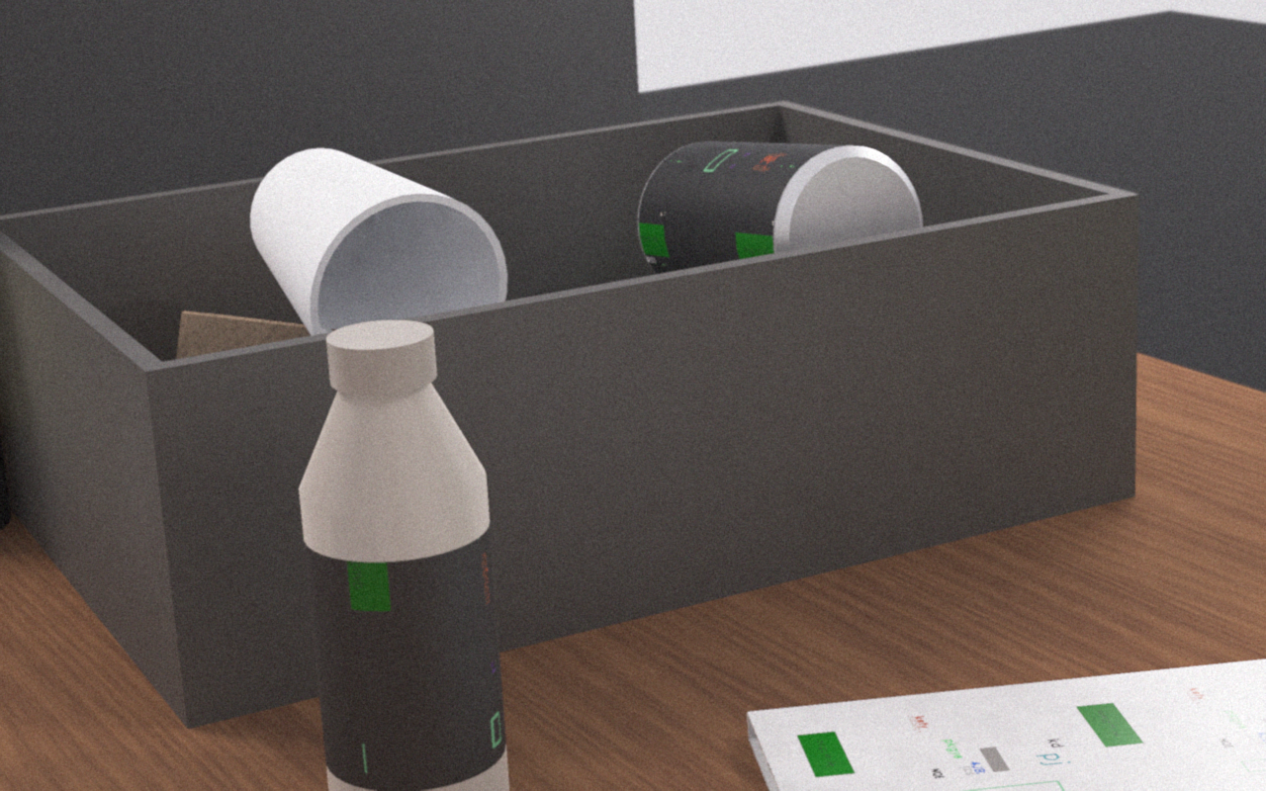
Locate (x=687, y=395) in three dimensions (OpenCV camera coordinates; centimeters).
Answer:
(1.9, 0.0, 81.5)

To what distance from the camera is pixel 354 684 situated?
0.67 metres

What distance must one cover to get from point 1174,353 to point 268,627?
305.1 cm

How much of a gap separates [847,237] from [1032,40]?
587.7 centimetres

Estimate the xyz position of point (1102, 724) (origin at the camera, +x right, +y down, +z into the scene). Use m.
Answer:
(0.140, 0.098, 0.707)

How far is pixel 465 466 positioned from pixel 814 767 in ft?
0.45

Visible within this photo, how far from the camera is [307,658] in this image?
30.45 inches

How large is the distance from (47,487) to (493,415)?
0.689 feet

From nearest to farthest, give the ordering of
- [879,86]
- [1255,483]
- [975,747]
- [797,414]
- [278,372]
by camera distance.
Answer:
1. [975,747]
2. [278,372]
3. [797,414]
4. [1255,483]
5. [879,86]

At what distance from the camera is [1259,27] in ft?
21.69

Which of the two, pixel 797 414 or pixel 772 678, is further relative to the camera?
pixel 797 414

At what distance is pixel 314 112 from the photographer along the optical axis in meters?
1.37

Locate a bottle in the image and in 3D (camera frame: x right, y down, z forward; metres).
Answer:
[401,576], at (-0.064, 0.050, 0.657)

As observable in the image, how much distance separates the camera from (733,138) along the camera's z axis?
3.579 ft

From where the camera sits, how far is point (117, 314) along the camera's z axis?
3.208 ft

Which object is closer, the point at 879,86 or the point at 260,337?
the point at 260,337

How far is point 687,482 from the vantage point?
82.4cm

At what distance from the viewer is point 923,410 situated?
86.3 centimetres
